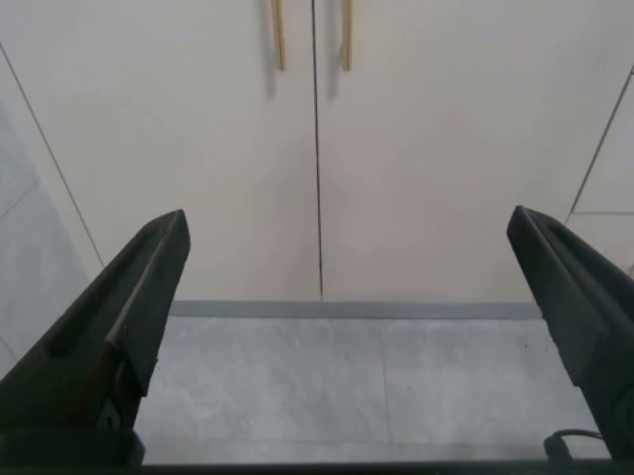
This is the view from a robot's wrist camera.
Need to know if the grey tiled floor seen at (336, 383) is further from the camera than pixel (363, 137). Write 1 for yes and 0 for no.
1
How far away from the viewer does pixel (385, 129) sit? (in metres)
0.59
Under 0.9m from the camera, pixel (346, 38)? Write 1 for yes and 0 for no.
1
ok so pixel (340, 329) and pixel (221, 36), which one is further away from the camera in this shot
pixel (340, 329)
Quick one: depth of pixel (218, 250)? (in metres)
0.75
If you stretched a string from pixel (218, 250) straight to the grey tiled floor seen at (336, 383), how long would it be? (in metres)
0.35
